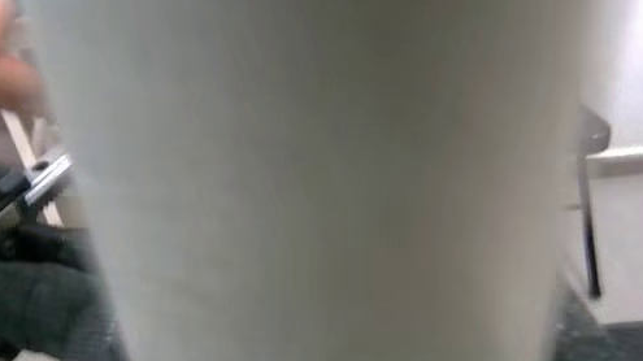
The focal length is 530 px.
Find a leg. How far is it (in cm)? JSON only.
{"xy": [304, 146], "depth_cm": 5.1}
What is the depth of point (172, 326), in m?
0.06
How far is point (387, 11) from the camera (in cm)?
4.6
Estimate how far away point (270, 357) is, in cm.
6.1
